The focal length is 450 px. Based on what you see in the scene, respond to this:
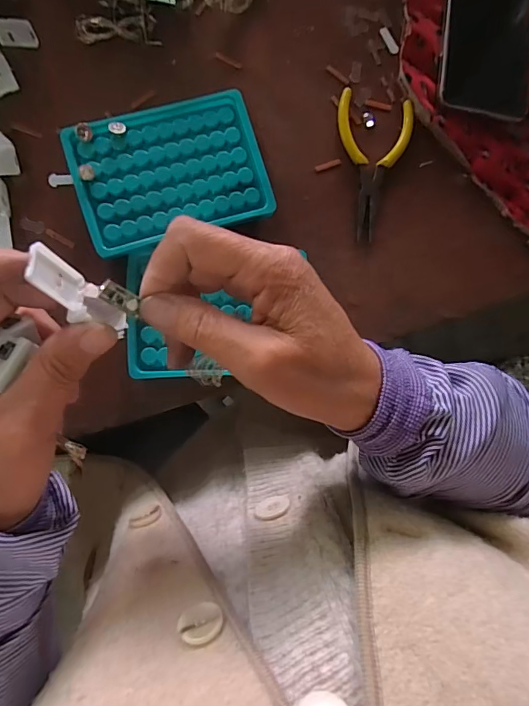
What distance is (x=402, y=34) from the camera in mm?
379

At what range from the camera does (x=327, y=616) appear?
0.219 m

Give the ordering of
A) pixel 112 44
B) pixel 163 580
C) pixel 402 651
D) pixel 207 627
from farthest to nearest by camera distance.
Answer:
pixel 112 44 > pixel 163 580 > pixel 207 627 > pixel 402 651

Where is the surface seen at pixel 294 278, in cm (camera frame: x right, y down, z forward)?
(1.3, -3.2, 19.5)

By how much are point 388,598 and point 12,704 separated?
206 mm

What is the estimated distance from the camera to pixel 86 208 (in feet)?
1.037

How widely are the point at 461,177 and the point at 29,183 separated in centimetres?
34.2

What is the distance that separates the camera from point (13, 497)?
20.7 centimetres

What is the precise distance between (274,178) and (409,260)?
128 mm

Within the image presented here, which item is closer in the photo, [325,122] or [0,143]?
[0,143]

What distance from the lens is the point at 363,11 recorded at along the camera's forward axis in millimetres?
380

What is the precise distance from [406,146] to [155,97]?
0.206 metres

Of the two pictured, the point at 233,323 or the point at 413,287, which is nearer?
the point at 233,323

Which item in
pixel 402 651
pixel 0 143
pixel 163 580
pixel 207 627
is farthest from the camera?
pixel 0 143

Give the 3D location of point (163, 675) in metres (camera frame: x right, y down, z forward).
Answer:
(-0.046, 0.148, 0.205)

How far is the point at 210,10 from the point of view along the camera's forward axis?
359 millimetres

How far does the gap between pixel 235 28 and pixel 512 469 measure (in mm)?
381

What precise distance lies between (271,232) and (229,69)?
5.42 inches

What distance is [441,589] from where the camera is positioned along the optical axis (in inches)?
8.13

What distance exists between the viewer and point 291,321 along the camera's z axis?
0.638 ft

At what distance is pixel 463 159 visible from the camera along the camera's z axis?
14.62 inches

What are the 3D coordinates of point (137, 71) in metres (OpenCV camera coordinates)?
(-0.101, -0.223, 0.356)
